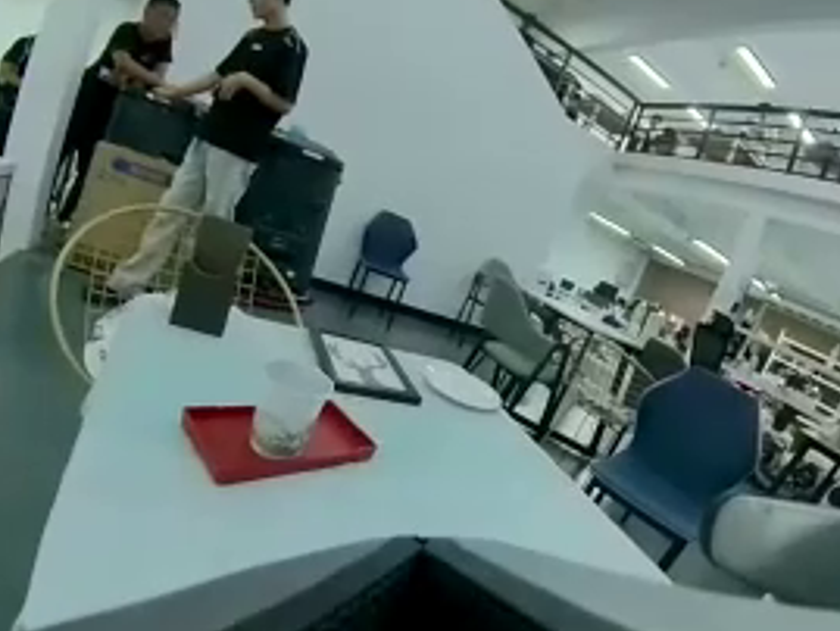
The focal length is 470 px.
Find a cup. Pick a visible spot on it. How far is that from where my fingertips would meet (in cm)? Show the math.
Where the fingertips would meet: pixel (445, 520), depth ≈ 11.0 cm
Cup: pixel (295, 392), depth ≈ 42.3 cm
Forward = object depth - fingertip depth = 42.3 - 11.0 = 31.3 cm
Right of the fingertips ≈ -11.7 cm
Down from the fingertips ≈ 2.8 cm
Straight-line distance = √(forward² + right² + down²) = √(31.3² + (-11.7)² + 2.8²) = 33.5 cm
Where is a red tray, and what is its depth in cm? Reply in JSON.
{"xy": [217, 429], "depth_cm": 45.8}
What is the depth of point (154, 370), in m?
0.517
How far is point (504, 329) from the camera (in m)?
2.186
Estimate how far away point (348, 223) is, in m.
3.510
